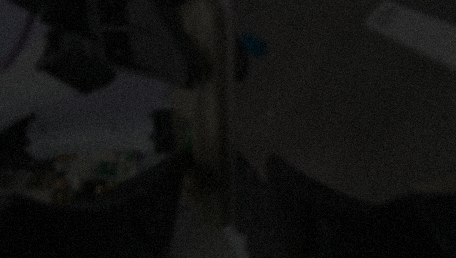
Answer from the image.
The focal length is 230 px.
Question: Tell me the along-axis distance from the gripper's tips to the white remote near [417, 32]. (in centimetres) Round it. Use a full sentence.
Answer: The axial distance from the jaws to the white remote near [417, 32] is 18 cm.

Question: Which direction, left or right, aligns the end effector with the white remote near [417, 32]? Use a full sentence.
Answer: To bring the tool in line with the white remote near [417, 32], nudge it right.

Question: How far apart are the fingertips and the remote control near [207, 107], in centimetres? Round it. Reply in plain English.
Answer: Distance from the fingertips to the remote control near [207, 107]: 4 cm.

